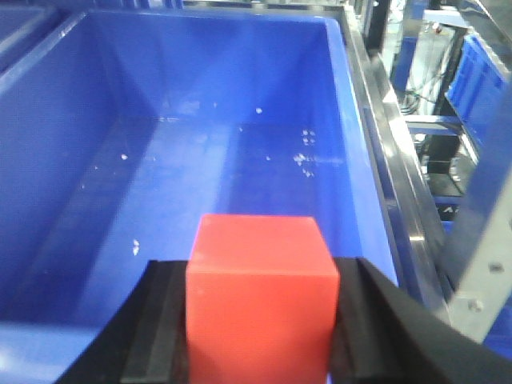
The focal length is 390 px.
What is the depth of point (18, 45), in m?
0.467
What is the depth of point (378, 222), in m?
0.265
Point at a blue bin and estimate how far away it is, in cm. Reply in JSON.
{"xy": [146, 122], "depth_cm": 63.4}
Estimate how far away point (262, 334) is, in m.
0.088
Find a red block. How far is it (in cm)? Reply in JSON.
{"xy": [264, 276], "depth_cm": 8.4}
